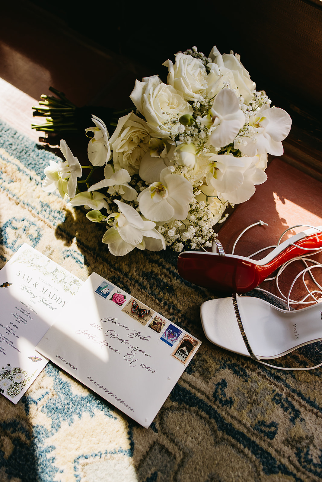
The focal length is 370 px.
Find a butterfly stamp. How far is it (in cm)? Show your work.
Location: (138, 311)
Edge pixels: (126, 303), (150, 318)
Size in the image = √((150 − 126)² + (318 − 303)²) = 28 px
Physical size ≈ 4.2 cm
Depth = focal length × physical size ÷ size in the image = 370 × 4.2 ÷ 28 = 55.5 cm
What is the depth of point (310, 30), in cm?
54.8
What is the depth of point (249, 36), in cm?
60.4
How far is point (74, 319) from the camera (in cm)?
54.8
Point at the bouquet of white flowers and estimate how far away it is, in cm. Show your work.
Location: (176, 154)
Edge pixels: (89, 218), (264, 93)
Size in the image = √((264 − 89)² + (218 − 93)²) = 215 px
Physical size ≈ 25.8 cm
Depth = focal length × physical size ÷ size in the image = 370 × 25.8 ÷ 215 = 44.4 cm
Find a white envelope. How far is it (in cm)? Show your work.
Location: (120, 348)
Edge pixels: (65, 312), (173, 385)
Size in the image = √((173 − 65)² + (385 − 312)²) = 130 px
Physical size ≈ 18.8 cm
Depth = focal length × physical size ÷ size in the image = 370 × 18.8 ÷ 130 = 53.5 cm
